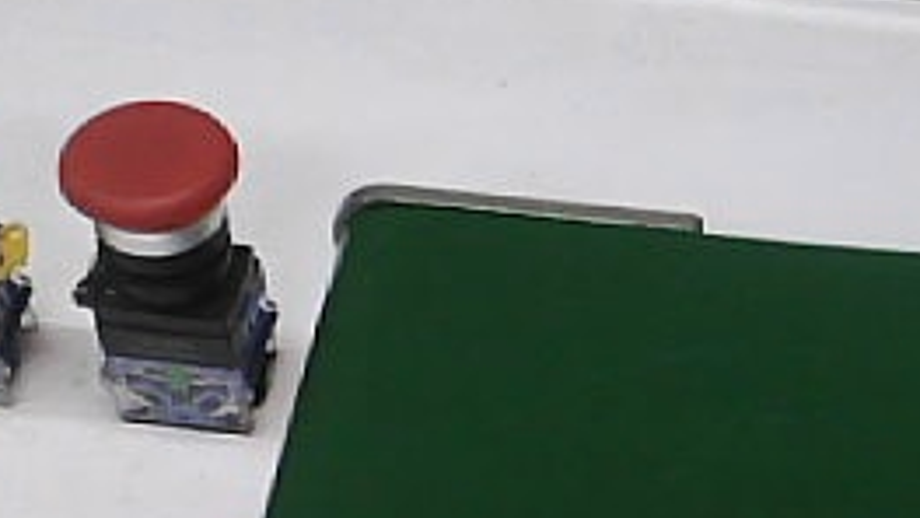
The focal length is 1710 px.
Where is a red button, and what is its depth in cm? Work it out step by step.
Position in the image: (148, 169)
Endpoints: (61, 168), (239, 168)
Size in the image = 239 − 61 = 178 px
Actual size ≈ 3.7 cm
Depth = focal length × actual size ÷ size in the image = 1710 × 3.7 ÷ 178 = 35.5 cm
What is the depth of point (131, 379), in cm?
41.1
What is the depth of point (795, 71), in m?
0.517
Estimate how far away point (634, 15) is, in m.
0.529
